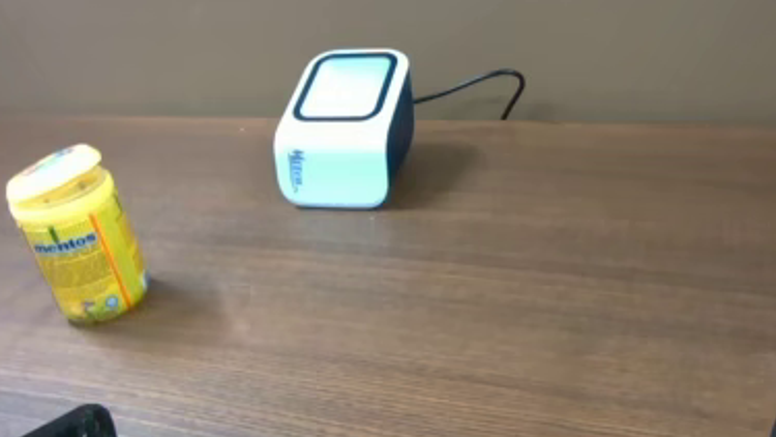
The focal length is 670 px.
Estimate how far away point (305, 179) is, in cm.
51.7
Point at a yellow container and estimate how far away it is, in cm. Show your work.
Position in the image: (65, 206)
Edges: (44, 160), (121, 312)
Apparent size = √((121 − 44)² + (312 − 160)²) = 170 px
Physical size ≈ 10.2 cm
Depth = focal length × physical size / apparent size = 670 × 10.2 / 170 = 40.2 cm
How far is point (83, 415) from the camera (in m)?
0.09
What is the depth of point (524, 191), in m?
0.52
